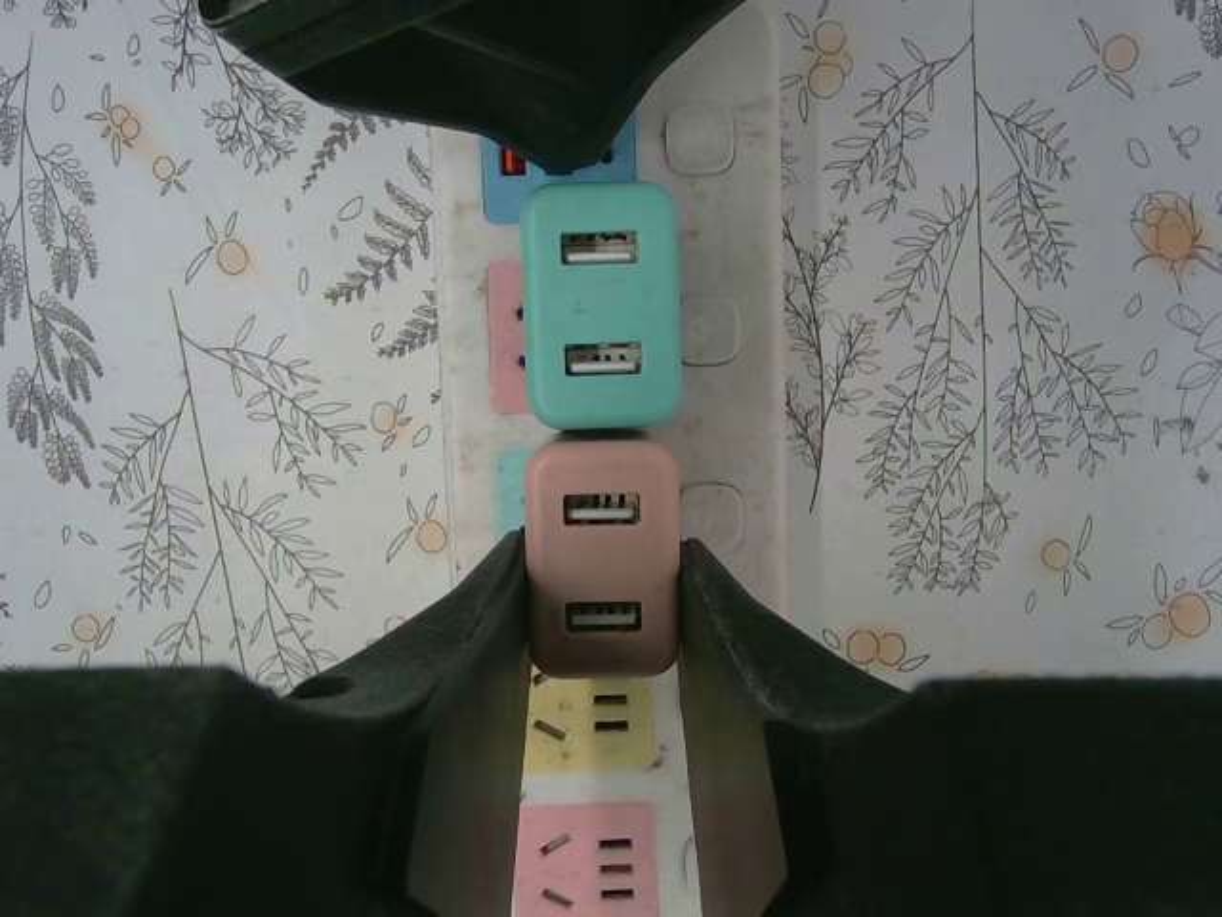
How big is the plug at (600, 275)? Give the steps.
Physical size ~ 3.9 cm
Opposite edges: (598, 185), (606, 427)
Size in the image = sqrt((606 - 598)**2 + (427 - 185)**2) = 242 px
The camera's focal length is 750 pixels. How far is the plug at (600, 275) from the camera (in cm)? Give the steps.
Depth = focal length * physical size / size in the image = 750 * 3.9 / 242 = 12.1 cm
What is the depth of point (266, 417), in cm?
19.7
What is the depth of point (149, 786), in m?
0.031
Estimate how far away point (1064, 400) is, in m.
0.201
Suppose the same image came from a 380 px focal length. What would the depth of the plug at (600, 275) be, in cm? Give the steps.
Depth = focal length * physical size / size in the image = 380 * 3.9 / 242 = 6.1 cm
